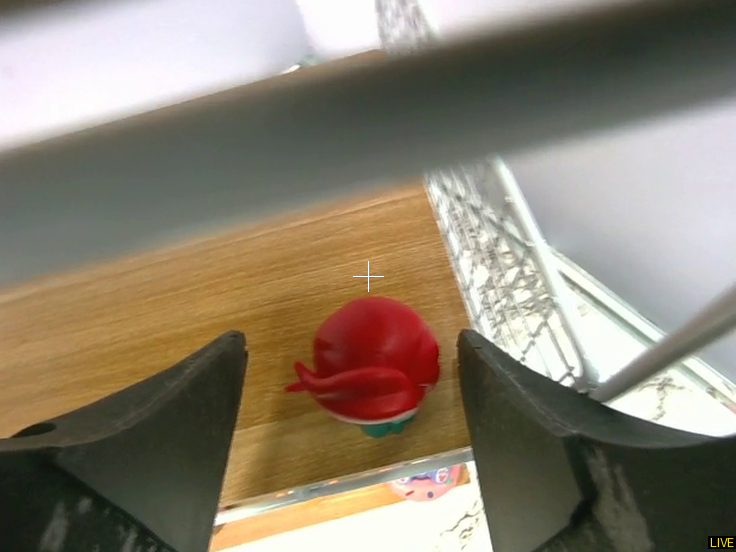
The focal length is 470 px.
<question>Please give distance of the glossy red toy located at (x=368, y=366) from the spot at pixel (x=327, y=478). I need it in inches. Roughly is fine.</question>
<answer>2 inches</answer>
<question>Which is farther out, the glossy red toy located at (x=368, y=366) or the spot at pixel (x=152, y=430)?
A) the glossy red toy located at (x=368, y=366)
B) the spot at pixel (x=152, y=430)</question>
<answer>A</answer>
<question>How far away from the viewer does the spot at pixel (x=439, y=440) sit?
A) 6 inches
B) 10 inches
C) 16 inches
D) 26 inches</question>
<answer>A</answer>
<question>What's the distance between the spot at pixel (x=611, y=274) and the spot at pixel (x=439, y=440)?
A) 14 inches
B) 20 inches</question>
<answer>A</answer>
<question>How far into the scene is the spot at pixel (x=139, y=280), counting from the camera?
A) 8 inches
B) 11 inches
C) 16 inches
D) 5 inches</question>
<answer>A</answer>
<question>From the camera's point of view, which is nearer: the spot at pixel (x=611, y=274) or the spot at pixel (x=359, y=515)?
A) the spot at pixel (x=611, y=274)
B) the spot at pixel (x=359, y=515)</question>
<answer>B</answer>
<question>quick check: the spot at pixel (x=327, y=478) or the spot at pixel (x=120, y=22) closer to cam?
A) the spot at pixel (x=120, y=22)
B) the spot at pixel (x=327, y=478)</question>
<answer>B</answer>
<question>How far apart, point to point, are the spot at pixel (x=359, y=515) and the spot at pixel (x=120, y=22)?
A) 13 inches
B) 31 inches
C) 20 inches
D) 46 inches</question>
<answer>C</answer>
